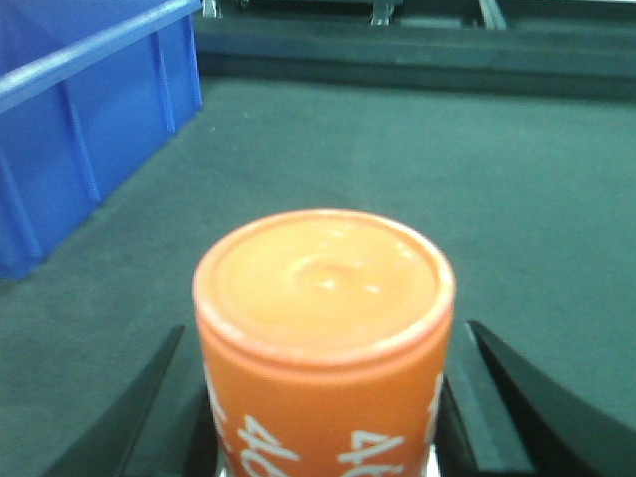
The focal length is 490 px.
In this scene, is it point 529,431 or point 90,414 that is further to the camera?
point 90,414

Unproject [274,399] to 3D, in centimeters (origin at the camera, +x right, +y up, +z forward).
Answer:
(-0.7, -2.4, 7.6)

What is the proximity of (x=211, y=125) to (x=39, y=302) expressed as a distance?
39.2cm

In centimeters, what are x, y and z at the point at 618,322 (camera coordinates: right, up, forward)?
(25.1, -7.0, 42.3)

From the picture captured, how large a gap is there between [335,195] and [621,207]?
0.322 m

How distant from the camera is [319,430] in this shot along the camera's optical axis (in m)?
0.074

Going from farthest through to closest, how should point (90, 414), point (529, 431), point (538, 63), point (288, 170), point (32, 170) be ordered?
point (538, 63) > point (288, 170) > point (32, 170) > point (90, 414) > point (529, 431)

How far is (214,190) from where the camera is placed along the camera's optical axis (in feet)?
1.945

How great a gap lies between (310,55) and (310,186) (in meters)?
0.387

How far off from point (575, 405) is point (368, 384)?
0.031 m

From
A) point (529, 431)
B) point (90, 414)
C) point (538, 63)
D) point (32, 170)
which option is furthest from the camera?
point (538, 63)

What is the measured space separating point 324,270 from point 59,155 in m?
0.472

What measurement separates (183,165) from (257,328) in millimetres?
601

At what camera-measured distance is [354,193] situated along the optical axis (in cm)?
59.5

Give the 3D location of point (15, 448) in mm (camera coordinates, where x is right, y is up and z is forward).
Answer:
(-194, -135, 327)

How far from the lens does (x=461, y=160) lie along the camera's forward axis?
0.661 meters

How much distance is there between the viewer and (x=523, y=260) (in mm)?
491

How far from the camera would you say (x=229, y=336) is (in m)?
0.075

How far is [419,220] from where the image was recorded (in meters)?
0.549

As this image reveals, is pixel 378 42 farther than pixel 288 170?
Yes

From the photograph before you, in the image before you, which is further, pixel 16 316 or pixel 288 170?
pixel 288 170

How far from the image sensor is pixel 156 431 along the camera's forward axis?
0.250 feet

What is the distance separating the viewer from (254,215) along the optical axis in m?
0.540
